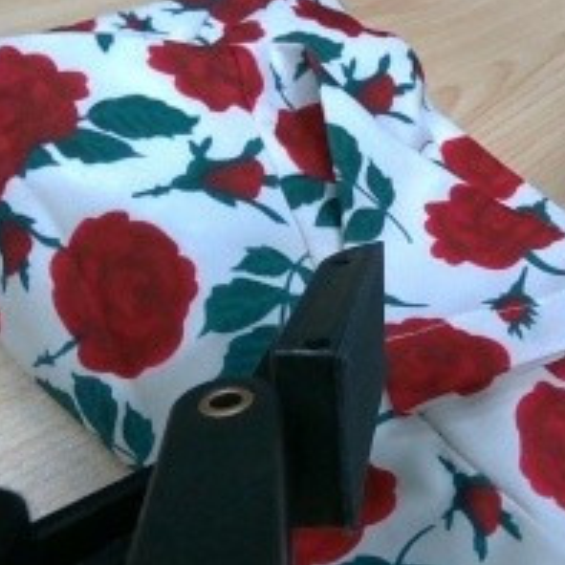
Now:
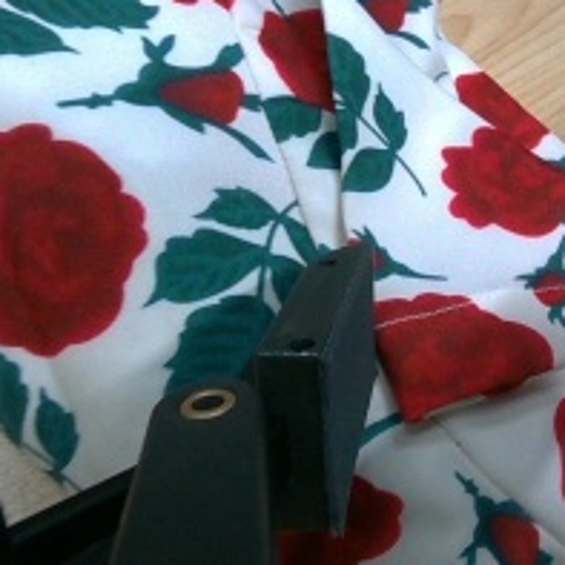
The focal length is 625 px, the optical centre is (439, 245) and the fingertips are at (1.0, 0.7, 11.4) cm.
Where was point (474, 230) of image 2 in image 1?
[450, 267]
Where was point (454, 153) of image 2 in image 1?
[434, 207]
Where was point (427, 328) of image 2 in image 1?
[412, 343]
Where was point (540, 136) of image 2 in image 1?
[516, 186]
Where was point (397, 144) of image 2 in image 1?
[386, 204]
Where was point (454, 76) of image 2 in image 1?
[439, 142]
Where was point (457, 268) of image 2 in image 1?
[437, 296]
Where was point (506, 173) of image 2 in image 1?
[477, 220]
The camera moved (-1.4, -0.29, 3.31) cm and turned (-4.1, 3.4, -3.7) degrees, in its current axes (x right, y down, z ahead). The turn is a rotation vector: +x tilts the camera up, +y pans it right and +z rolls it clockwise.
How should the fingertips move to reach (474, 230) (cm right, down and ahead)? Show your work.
Match in image 1: (450, 267)
Lens distortion: small
With the camera's turn undone = (450, 267) rotated by (4.1, -3.4, 3.7) degrees = (413, 222)
Shift in x = 413 - 474 = -61 px
Pixels from centre = 413 - 439 = -26 px
Depth = (focal length · move right - pixels from centre · move ahead) / shift = (625 · (-1.4) - (-26) · 3.31) / (-61) = (-875 - (-86.06)) / (-61) = -788.94 / (-61) = 12.9 cm
Right of the camera = (x - centre x) · depth / focal length = (474 - 439) · 12.9 / 625 = 0.7 cm
Down from the camera = (y - centre y) · depth / focal length = (230 - 245) · 12.9 / 625 = -0.3 cm
From the fingertips = (right, down, depth) - fingertips = (0.7, -0.3, 12.9) - (1.0, 0.7, 11.4) = (-0.3, -1.0, 1.5) cm
Between the fingers? no
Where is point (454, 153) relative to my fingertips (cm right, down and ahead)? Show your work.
Match in image 1: (434, 207)
Lens distortion: small
With the camera's turn undone = (434, 207) rotated by (4.1, -3.4, 3.7) degrees = (401, 160)
Shift in x = 401 - 454 = -53 px
Pixels from centre = 401 - 439 = -38 px
Depth = (focal length · move right - pixels from centre · move ahead) / shift = (625 · (-1.4) - (-38) · 3.31) / (-53) = (-875 - (-125.78)) / (-53) = -749.22 / (-53) = 14.1 cm
Right of the camera = (x - centre x) · depth / focal length = (454 - 439) · 14.1 / 625 = 0.3 cm
Down from the camera = (y - centre y) · depth / focal length = (153 - 245) · 14.1 / 625 = -2.1 cm
From the fingertips = (right, down, depth) - fingertips = (0.3, -2.1, 14.1) - (1.0, 0.7, 11.4) = (-0.7, -2.8, 2.7) cm
Between the fingers? no
